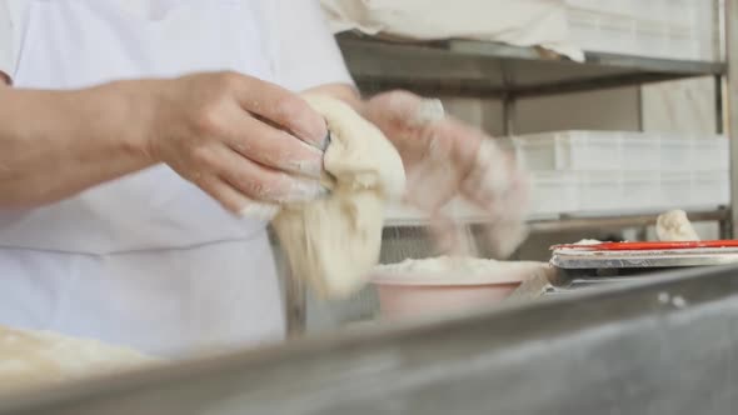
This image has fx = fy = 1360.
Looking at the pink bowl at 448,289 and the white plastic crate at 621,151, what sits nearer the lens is the pink bowl.
